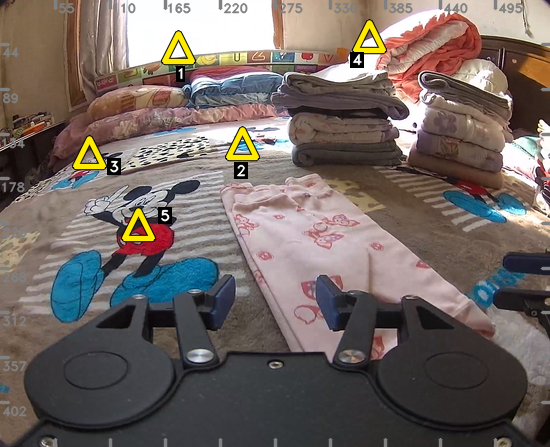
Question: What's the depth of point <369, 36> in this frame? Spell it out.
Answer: One thousand five hundred fifty millimetres.

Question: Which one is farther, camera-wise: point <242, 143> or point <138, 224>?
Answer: Point <242, 143>.

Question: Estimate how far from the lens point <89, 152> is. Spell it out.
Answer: Nine hundred seven millimetres.

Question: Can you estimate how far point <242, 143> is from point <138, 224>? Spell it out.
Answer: Four hundred fifty millimetres.

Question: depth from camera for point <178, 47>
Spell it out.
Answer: One thousand three hundred four millimetres.

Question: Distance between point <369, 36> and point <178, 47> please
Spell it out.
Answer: One thousand four hundred thirty-six millimetres.

